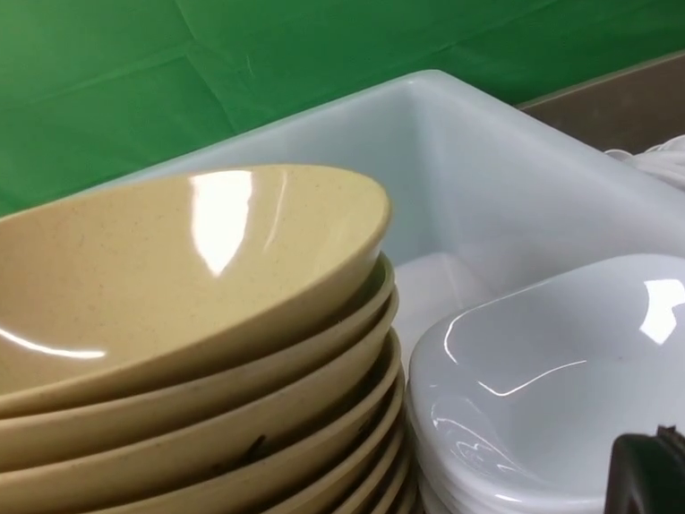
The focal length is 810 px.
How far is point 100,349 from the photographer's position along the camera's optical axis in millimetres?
374

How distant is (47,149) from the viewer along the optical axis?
624 mm

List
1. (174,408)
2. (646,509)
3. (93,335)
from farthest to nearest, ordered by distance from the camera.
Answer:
(93,335)
(174,408)
(646,509)

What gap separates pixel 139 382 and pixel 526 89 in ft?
1.759

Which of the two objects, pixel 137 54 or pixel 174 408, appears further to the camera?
pixel 137 54

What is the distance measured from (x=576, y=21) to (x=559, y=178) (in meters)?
0.286

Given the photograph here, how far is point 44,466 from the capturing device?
0.216 m

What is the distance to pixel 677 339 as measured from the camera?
0.294 metres

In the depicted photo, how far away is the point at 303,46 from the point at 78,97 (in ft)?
0.563

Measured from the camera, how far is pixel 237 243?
383 mm

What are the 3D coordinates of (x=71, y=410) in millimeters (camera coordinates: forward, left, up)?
(210, 70, -40)

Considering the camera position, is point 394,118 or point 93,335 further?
point 394,118

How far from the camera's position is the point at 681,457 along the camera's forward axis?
0.103 meters

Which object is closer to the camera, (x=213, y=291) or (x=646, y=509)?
(x=646, y=509)

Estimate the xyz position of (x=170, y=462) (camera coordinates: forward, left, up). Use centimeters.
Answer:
(22.1, 4.7, -5.6)

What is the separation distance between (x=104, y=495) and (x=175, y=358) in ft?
0.139

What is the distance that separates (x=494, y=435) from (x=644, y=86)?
513mm

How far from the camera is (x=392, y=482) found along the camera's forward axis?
279 mm

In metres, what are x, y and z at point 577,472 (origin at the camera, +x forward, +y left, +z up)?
(0.255, -0.076, -0.069)

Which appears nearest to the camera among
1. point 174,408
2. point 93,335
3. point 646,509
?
point 646,509

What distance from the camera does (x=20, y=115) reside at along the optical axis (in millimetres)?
610

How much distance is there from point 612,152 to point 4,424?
596 millimetres

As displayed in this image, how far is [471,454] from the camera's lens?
0.825 feet
